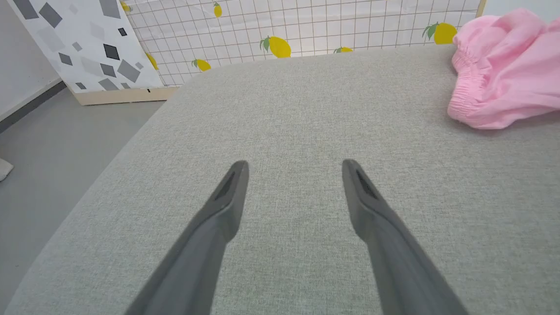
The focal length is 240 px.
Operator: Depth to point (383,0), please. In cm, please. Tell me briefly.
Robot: The distance between the lens and point (383,0) is 75.4cm.
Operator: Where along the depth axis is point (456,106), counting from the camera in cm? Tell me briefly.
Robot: The estimated depth of point (456,106) from the camera is 20.9cm.
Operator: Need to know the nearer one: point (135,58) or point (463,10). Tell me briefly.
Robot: Looking at point (135,58) and point (463,10), the camera sits closer to point (463,10).
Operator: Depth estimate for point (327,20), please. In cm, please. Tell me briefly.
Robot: Seen from the camera, point (327,20) lies at a depth of 82.5cm.
